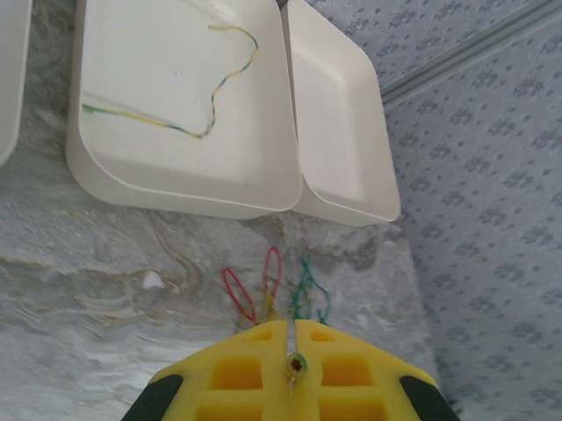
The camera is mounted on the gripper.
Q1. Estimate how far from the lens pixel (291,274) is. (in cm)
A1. In camera coordinates, pixel (291,274) has a depth of 48.7 cm.

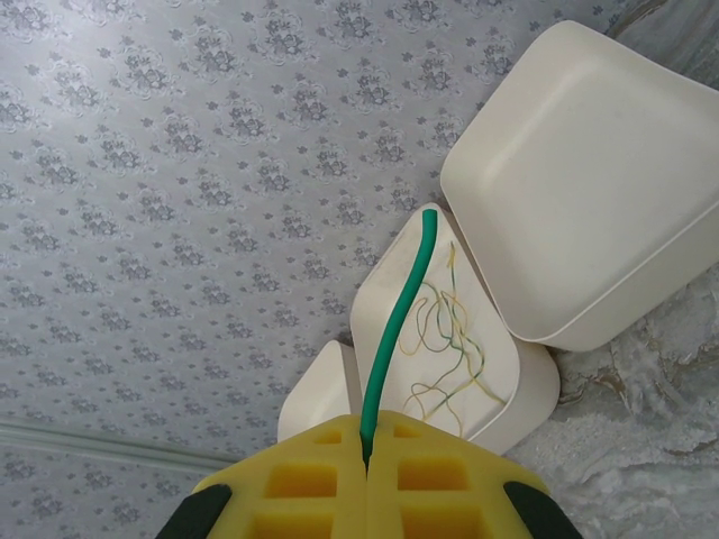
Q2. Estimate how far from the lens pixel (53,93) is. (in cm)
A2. In camera coordinates, pixel (53,93) has a depth of 52.8 cm.

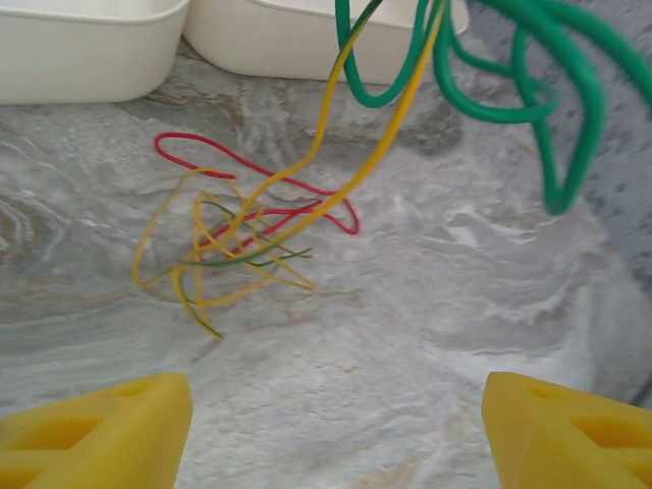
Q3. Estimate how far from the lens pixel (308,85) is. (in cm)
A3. In camera coordinates, pixel (308,85) has a depth of 34.6 cm.

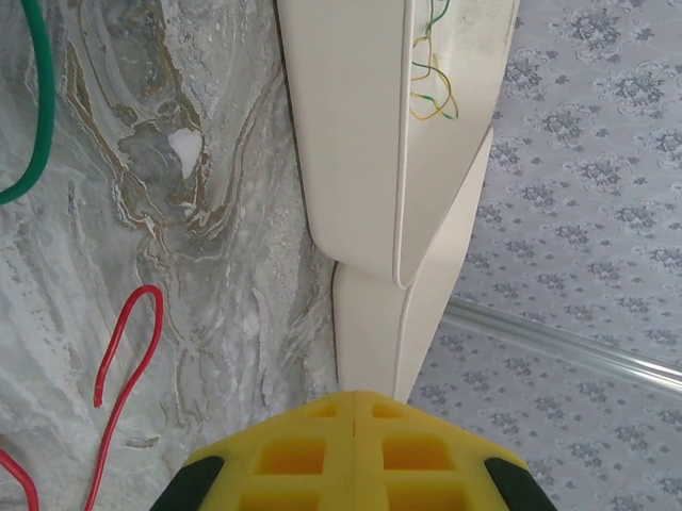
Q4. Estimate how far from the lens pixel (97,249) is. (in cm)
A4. In camera coordinates, pixel (97,249) has a depth of 15.6 cm.

